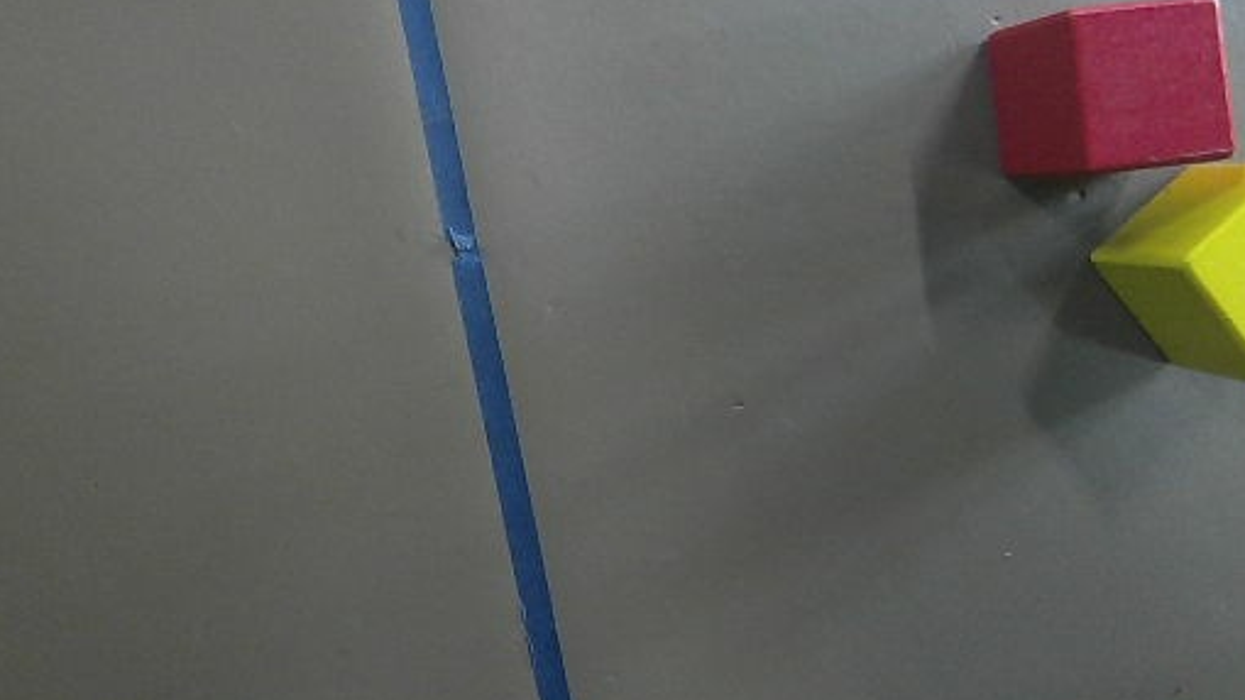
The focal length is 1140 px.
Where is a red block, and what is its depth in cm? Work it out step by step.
Pixel: (1106, 86)
Opposite edges: (1102, 5), (1120, 168)
Size in the image = sqrt((1120 - 1102)**2 + (168 - 5)**2) = 164 px
Actual size ~ 4.8 cm
Depth = focal length * actual size / size in the image = 1140 * 4.8 / 164 = 33.4 cm
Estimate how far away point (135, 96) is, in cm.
35.2
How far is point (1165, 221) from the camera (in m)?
0.363
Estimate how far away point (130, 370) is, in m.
0.350
